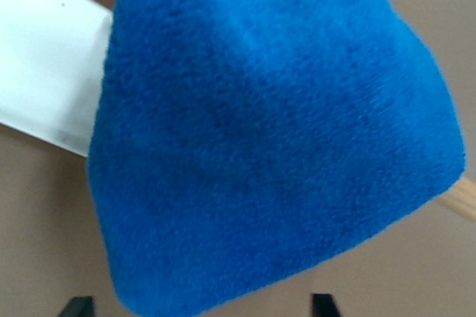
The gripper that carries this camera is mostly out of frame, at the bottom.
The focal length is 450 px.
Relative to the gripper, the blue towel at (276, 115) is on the right.
